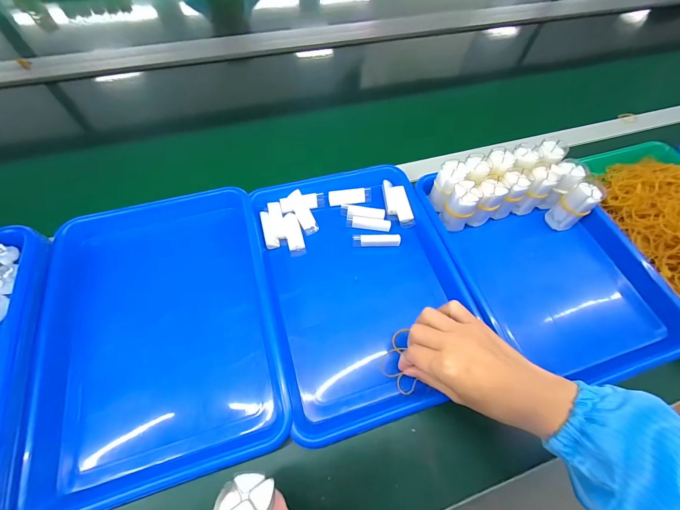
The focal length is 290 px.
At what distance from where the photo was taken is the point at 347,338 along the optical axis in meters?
0.37

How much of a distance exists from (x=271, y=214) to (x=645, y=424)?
423 millimetres

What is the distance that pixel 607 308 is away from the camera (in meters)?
0.39

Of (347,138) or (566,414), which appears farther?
(347,138)

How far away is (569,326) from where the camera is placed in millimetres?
377

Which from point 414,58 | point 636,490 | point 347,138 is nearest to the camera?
point 636,490

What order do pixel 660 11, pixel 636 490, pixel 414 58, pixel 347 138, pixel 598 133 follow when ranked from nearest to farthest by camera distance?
pixel 636 490, pixel 598 133, pixel 347 138, pixel 660 11, pixel 414 58

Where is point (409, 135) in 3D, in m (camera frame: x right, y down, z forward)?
(0.262, -0.451, 1.114)

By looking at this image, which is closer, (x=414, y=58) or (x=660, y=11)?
(x=660, y=11)

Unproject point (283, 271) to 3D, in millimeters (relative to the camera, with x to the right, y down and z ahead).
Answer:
(-76, 22, 392)

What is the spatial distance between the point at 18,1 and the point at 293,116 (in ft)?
2.71

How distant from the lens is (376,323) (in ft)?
1.23

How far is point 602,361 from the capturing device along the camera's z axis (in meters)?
0.35

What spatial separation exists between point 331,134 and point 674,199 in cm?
98.1

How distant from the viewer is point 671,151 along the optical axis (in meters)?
0.50

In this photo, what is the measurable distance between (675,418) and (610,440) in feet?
0.16

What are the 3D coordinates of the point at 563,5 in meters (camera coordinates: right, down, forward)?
(0.963, -1.075, 1.268)

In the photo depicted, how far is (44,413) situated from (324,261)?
1.091 ft

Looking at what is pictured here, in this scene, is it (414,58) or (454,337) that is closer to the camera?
(454,337)

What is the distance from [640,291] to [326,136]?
3.402 ft

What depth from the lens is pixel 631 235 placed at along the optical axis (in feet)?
1.36

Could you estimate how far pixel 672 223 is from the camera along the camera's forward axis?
0.39 metres

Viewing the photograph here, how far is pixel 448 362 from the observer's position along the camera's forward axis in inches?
10.47
